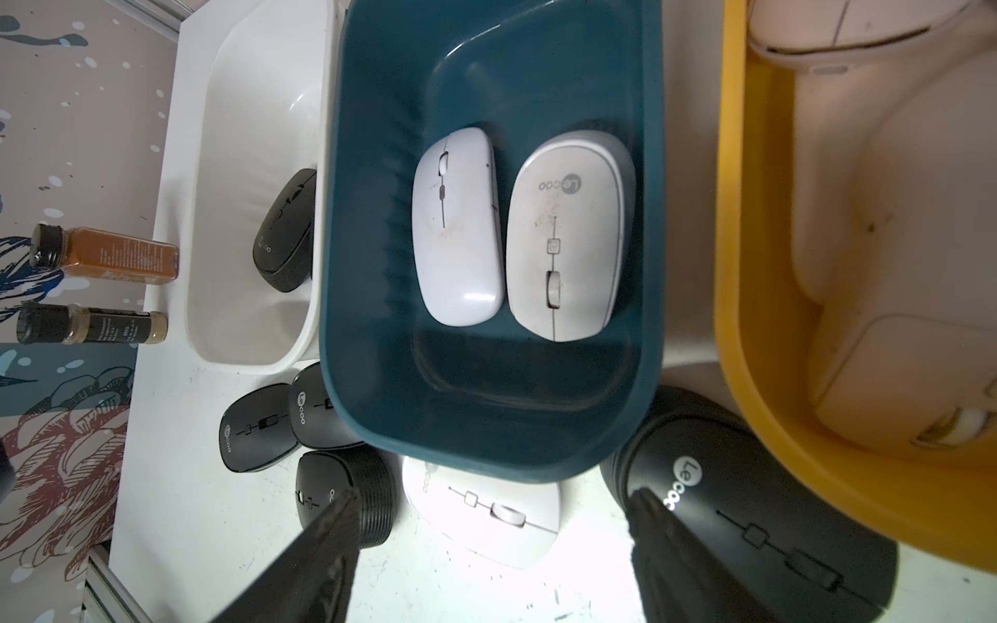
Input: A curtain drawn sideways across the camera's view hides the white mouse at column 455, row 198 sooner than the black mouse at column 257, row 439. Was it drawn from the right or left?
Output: Right
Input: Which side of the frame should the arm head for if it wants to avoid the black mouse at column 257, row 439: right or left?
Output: Right
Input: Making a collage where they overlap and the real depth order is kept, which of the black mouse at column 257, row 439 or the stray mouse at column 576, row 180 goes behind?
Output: The black mouse
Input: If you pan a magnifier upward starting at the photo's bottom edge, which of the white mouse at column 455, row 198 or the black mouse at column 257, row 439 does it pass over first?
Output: The black mouse
